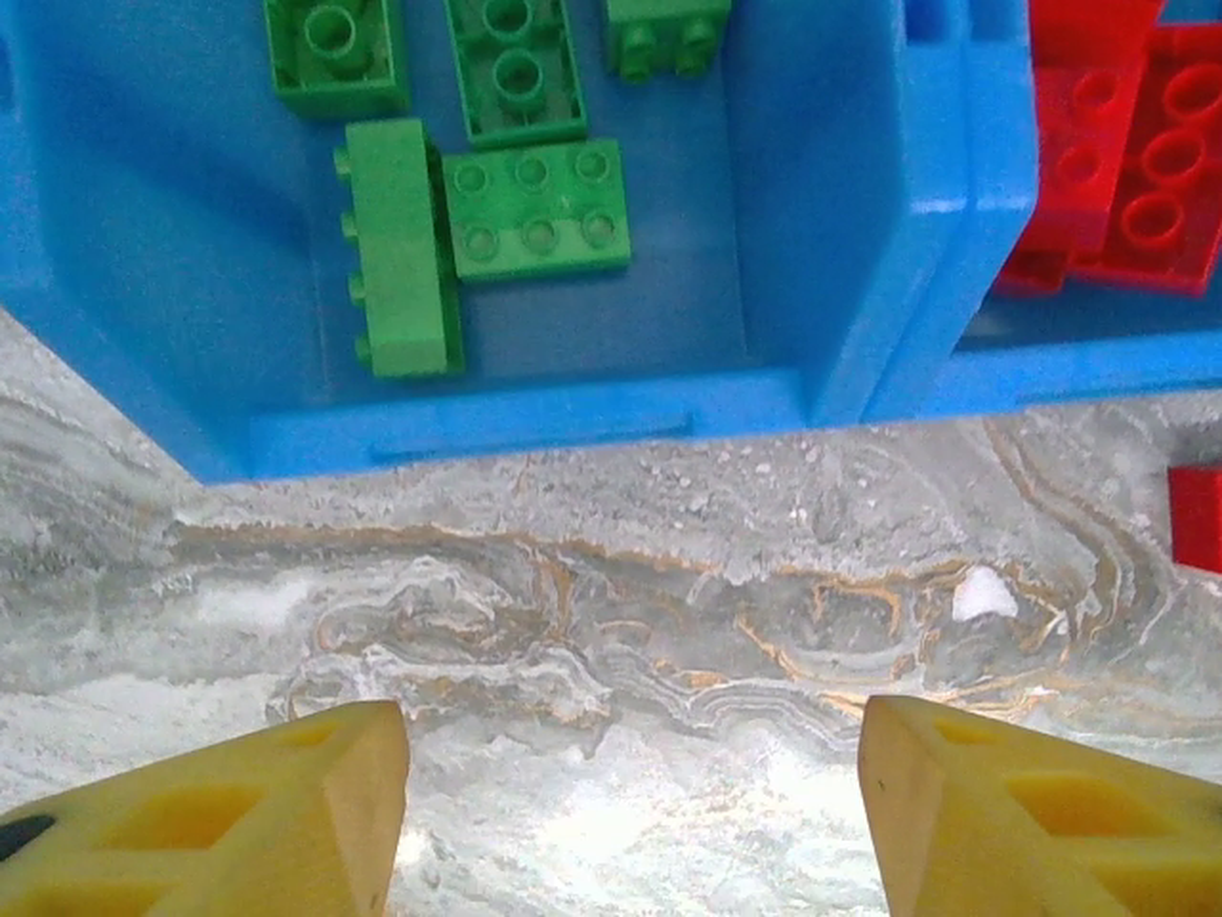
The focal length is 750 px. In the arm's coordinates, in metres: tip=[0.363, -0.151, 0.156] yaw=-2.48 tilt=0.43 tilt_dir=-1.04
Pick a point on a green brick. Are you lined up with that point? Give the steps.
Green brick: at (405, 285)
Going straight down, the gripper lands at: (603, 566)
Offset right in the image ≈ -0.051 m
Offset up in the image ≈ 0.076 m
Image right, in the arm's axes = (cos(yaw), sin(yaw)) = (cos(-2.48), sin(-2.48)) = (-0.789, -0.614)
Image up, in the arm's axes = (-sin(yaw), cos(yaw)) = (0.614, -0.789)
Move = offset right × image right + offset up × image up = -0.051 × (-0.789, -0.614) + 0.076 × (0.614, -0.789) = (0.087, -0.029) m
Goal = tip + move = (0.363, -0.151) + (0.087, -0.029) = (0.450, -0.180) m
Length of the move = √(0.087² + (-0.029)²) = 0.092 m
Lined up (within 0.02 m)? 0.092 ≥ 0.02, so no
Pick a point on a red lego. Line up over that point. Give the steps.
Red lego: at (1194, 488)
Going straight down, the gripper lands at: (603, 566)
Offset right in the image ≈ 0.184 m
Offset up in the image ≈ 0.024 m
Image right, in the arm's axes = (cos(yaw), sin(yaw)) = (cos(-2.48), sin(-2.48)) = (-0.789, -0.614)
Image up, in the arm's axes = (-sin(yaw), cos(yaw)) = (0.614, -0.789)
Move = offset right × image right + offset up × image up = 0.184 × (-0.789, -0.614) + 0.024 × (0.614, -0.789) = (-0.130, -0.132) m
Goal = tip + move = (0.363, -0.151) + (-0.130, -0.132) = (0.233, -0.283) m
Length of the move = √((-0.130)² + (-0.132)²) = 0.185 m
Lined up before moving (within 0.02 m)? 0.185 ≥ 0.02, so no
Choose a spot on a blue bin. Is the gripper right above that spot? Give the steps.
Blue bin: at (825, 228)
Going straight down, the gripper lands at: (603, 566)
Offset right in the image ≈ 0.042 m
Offset up in the image ≈ 0.080 m
Image right, in the arm's axes = (cos(yaw), sin(yaw)) = (cos(-2.48), sin(-2.48)) = (-0.789, -0.614)
Image up, in the arm's axes = (-sin(yaw), cos(yaw)) = (0.614, -0.789)
Move = offset right × image right + offset up × image up = 0.042 × (-0.789, -0.614) + 0.080 × (0.614, -0.789) = (0.016, -0.089) m
Goal = tip + move = (0.363, -0.151) + (0.016, -0.089) = (0.379, -0.240) m
Length of the move = √(0.016² + (-0.089)²) = 0.090 m
Lined up (within 0.02 m)? 0.090 ≥ 0.02, so no
